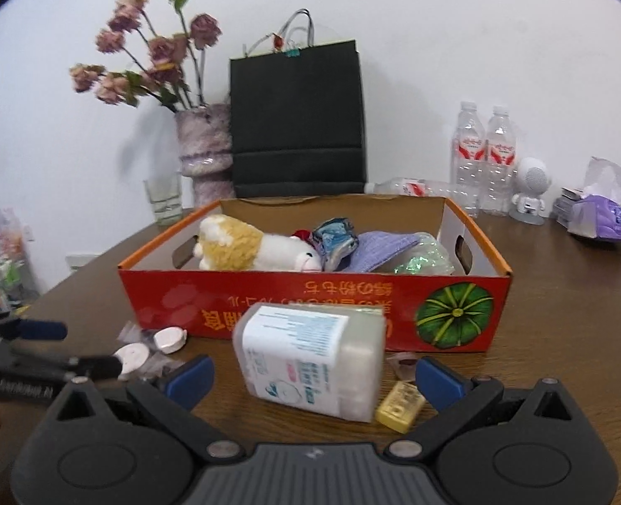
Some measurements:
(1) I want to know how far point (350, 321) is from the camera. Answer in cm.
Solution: roughly 16.7 cm
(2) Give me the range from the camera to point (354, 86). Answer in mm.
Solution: roughly 484 mm
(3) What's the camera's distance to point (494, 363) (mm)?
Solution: roughly 206 mm
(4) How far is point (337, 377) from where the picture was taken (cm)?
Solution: roughly 15.2 cm
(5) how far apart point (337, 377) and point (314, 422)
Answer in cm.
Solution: roughly 5.3 cm
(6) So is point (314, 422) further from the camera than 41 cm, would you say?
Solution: nope
